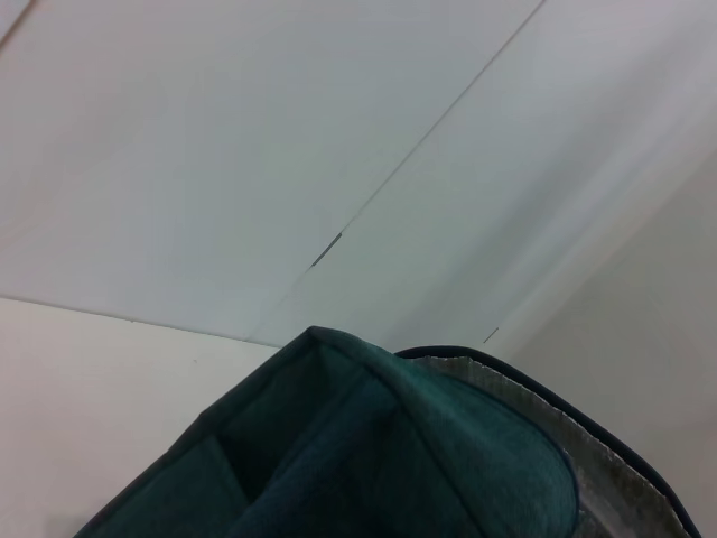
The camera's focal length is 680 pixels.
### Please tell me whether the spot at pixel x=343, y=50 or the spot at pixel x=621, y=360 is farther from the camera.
The spot at pixel x=621, y=360.

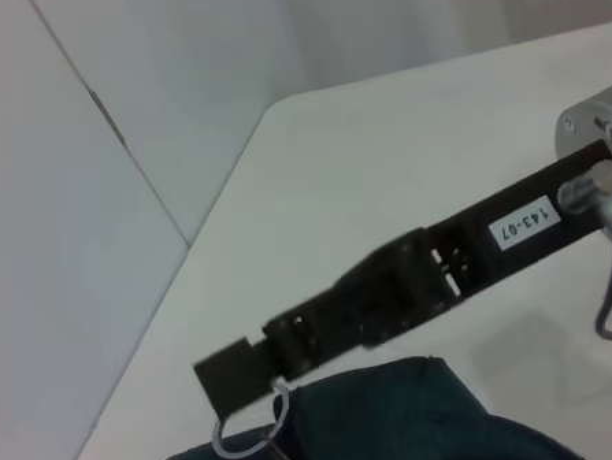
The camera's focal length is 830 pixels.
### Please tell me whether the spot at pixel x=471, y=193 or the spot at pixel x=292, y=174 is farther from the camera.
The spot at pixel x=292, y=174.

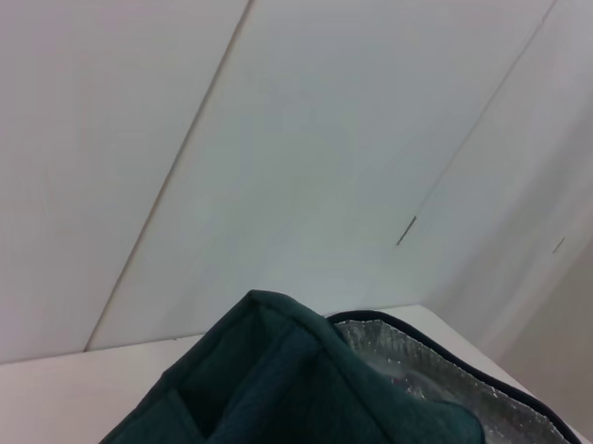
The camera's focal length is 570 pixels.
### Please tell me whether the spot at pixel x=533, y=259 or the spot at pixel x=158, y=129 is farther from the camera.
The spot at pixel x=533, y=259.

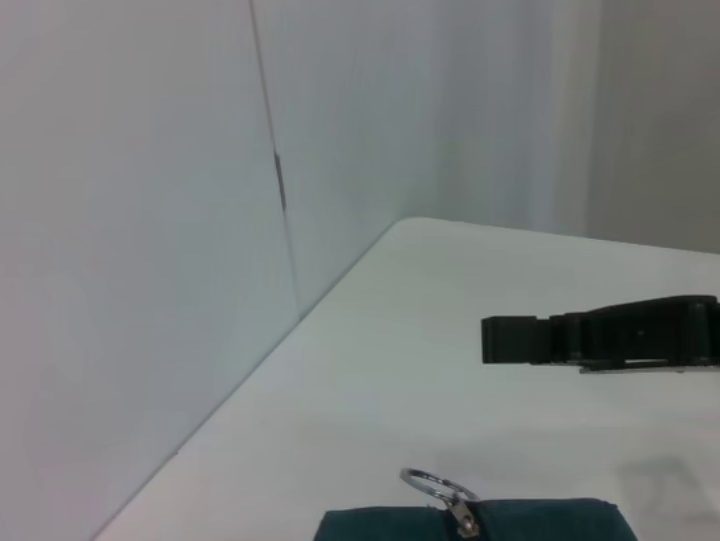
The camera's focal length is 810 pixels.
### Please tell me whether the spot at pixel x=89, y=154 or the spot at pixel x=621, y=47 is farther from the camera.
The spot at pixel x=621, y=47.

